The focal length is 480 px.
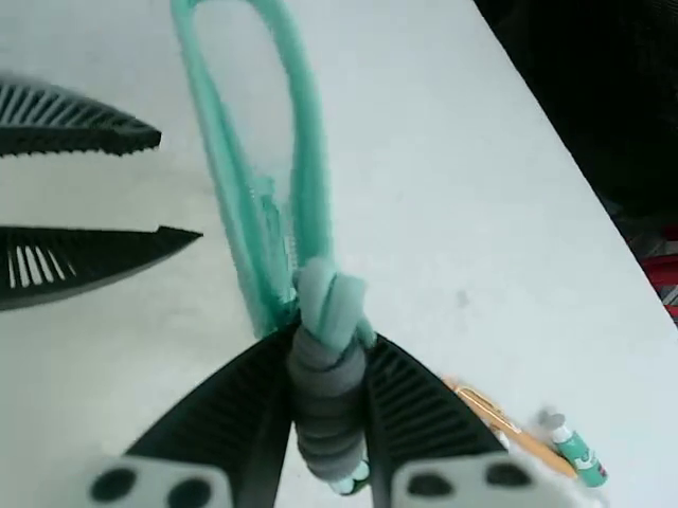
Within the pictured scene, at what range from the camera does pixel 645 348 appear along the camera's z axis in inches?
17.22

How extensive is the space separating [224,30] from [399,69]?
144mm

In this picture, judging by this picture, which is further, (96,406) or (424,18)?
(424,18)

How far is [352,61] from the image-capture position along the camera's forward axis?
39.2 cm

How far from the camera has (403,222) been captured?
1.242ft

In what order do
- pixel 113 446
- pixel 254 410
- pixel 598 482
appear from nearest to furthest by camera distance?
pixel 254 410
pixel 113 446
pixel 598 482

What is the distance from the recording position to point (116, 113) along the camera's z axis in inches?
6.57

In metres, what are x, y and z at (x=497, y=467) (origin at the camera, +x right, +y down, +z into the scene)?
(0.023, 0.034, 0.076)

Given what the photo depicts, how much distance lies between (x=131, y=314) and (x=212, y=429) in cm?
24.2

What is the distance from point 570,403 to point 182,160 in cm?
36.2

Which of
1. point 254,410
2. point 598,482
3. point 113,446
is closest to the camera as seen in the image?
point 254,410

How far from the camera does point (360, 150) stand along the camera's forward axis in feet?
1.242

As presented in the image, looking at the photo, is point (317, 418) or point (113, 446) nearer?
point (317, 418)

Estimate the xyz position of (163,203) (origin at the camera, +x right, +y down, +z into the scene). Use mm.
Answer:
(-125, -34, 322)

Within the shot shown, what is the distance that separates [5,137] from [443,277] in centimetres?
30.1

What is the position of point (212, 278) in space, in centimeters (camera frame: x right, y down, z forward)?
(-9.3, 1.6, 32.2)

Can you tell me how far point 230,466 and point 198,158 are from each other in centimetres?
28.9

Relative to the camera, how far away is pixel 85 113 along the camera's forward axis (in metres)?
0.160

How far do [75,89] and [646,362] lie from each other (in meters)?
0.511

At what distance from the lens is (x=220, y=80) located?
0.353 metres

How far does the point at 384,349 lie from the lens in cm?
11.3

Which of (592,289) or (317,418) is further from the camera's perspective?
(592,289)

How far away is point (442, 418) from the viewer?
0.295ft
